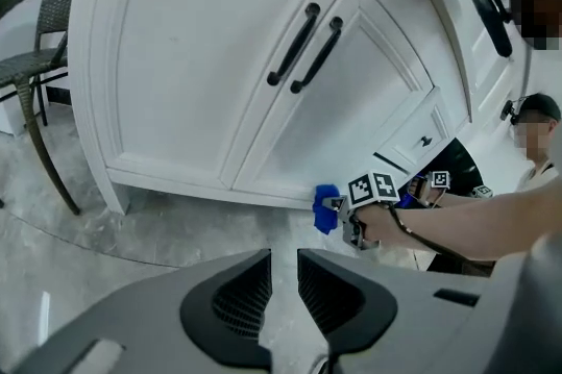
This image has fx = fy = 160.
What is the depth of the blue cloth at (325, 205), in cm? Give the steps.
True span ≈ 13.9 cm
Edges: (324, 232), (327, 184)
Apparent span = √((327 - 324)² + (232 - 184)²) = 48 px
Depth = focal length · true span / apparent span = 160 · 13.9 / 48 = 46.3 cm
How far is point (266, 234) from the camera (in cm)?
55.2
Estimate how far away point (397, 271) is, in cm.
6.7
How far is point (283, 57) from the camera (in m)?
0.188
